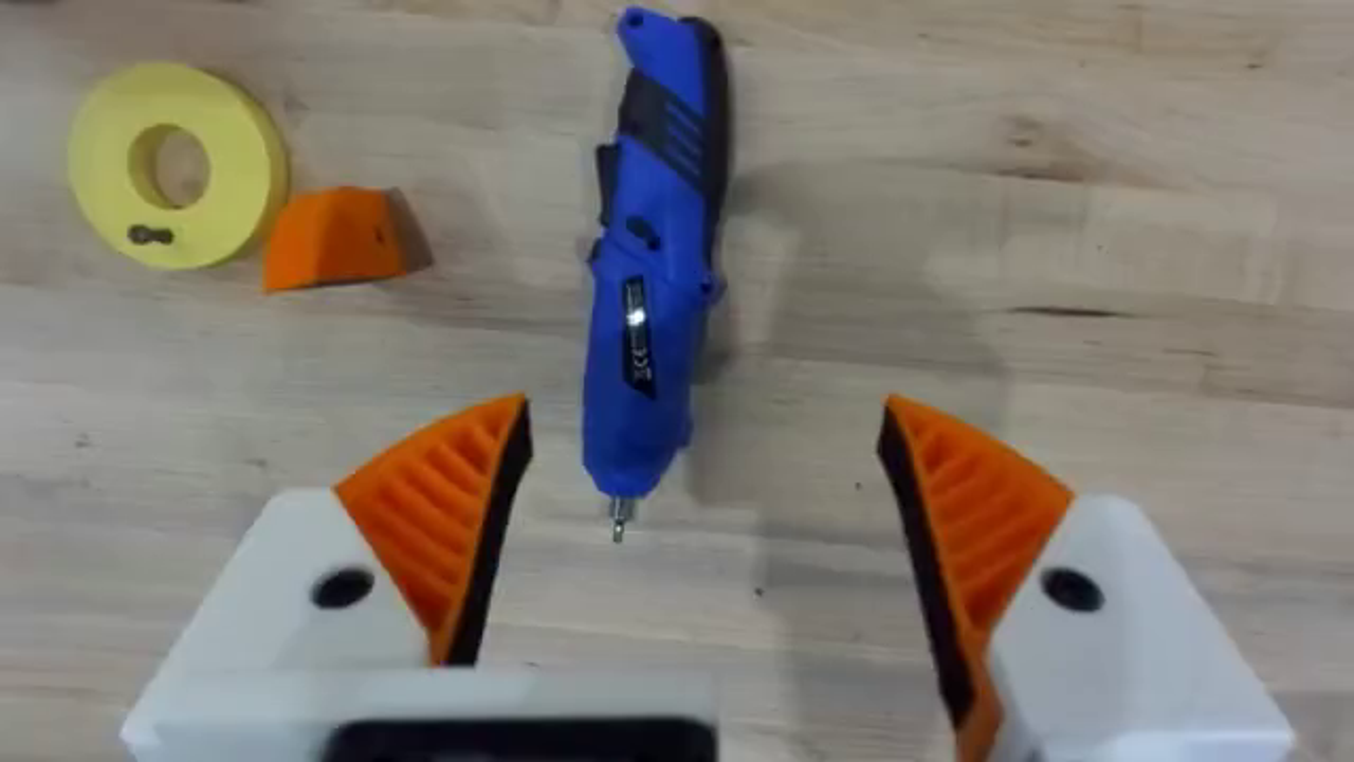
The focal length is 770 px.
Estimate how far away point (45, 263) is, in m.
0.360
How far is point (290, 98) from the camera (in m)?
0.348
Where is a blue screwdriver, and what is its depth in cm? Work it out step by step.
Pixel: (665, 155)
Edge pixels: (592, 273), (721, 280)
Span in pixels = sqrt((721 - 592)^2 + (280 - 273)^2) = 129 px
True span: about 5.5 cm
Distance from the camera = focal length * true span / span in pixels = 770 * 5.5 / 129 = 32.8 cm
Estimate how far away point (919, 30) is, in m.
0.341
